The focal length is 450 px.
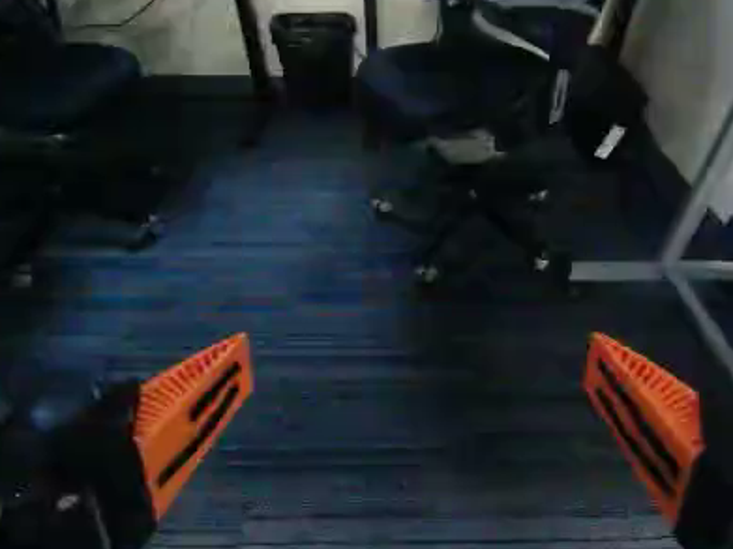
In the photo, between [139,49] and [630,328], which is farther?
[139,49]

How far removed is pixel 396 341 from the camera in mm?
1214

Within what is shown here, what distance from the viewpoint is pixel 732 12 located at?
48.66 inches

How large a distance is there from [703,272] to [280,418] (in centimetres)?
120.2

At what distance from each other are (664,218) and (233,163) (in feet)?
5.55

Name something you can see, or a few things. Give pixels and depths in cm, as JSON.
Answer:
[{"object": "office chair", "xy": [514, 2], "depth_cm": 74.8}, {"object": "bin", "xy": [314, 57], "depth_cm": 197.9}]

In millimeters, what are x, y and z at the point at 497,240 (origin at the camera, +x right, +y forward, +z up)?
(442, 1470, 114)

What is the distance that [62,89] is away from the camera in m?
1.22

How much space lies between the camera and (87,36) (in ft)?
7.30

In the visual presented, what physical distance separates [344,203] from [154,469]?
5.164 ft

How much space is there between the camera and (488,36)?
125.9 cm

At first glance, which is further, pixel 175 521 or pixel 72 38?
pixel 72 38

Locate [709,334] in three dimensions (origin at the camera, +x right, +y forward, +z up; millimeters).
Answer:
(843, 1031, -149)

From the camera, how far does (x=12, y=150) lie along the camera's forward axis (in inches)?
50.46

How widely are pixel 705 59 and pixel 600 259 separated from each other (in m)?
0.81

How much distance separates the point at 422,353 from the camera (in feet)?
3.88

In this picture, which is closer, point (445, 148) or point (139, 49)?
point (445, 148)

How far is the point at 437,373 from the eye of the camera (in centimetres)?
113.5
